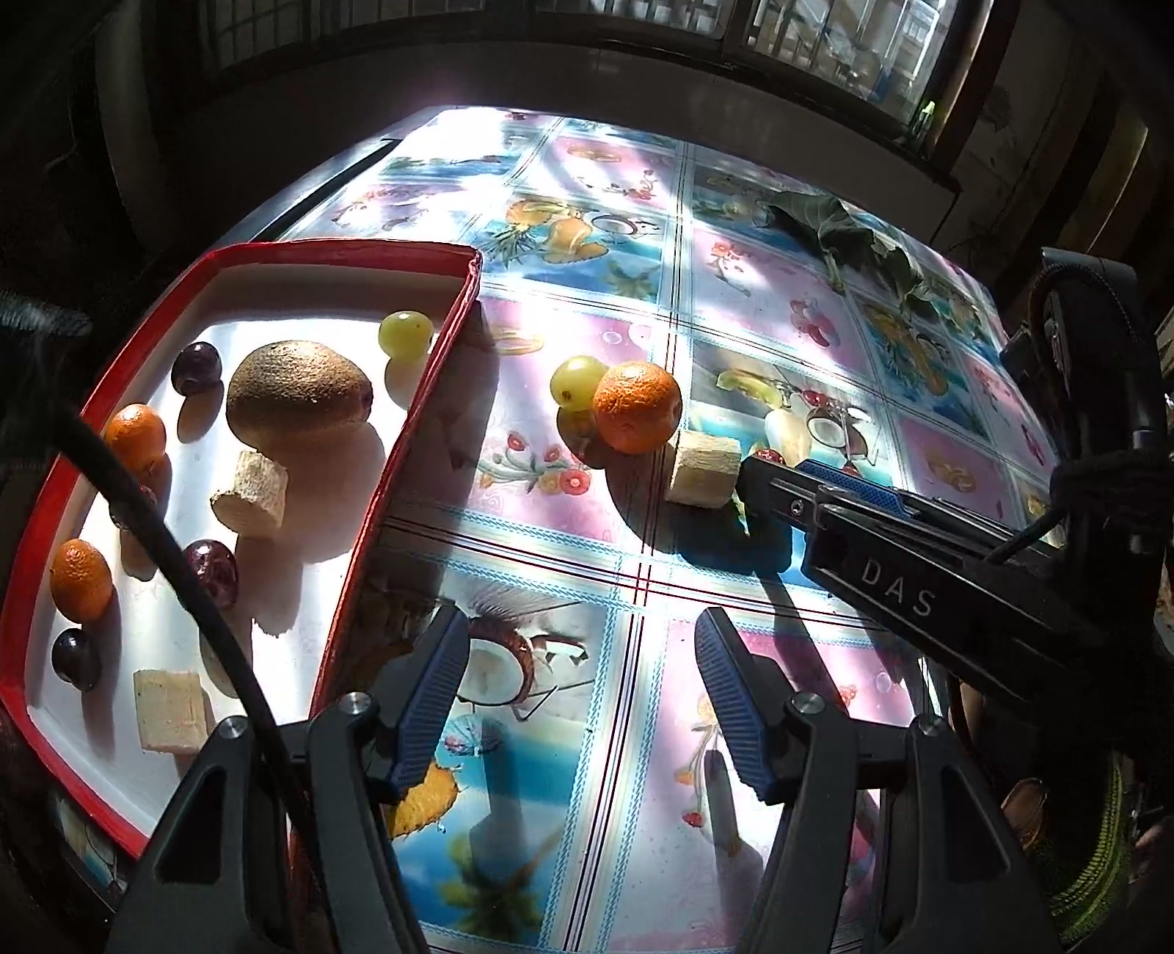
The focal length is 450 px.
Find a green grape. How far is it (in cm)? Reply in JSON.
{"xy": [577, 379], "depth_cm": 17.6}
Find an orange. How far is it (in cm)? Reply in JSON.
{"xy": [637, 395], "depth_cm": 15.9}
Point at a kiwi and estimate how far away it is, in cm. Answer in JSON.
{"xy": [291, 392], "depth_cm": 13.5}
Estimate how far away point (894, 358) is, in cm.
26.7
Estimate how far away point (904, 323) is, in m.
0.303
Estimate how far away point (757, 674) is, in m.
0.088
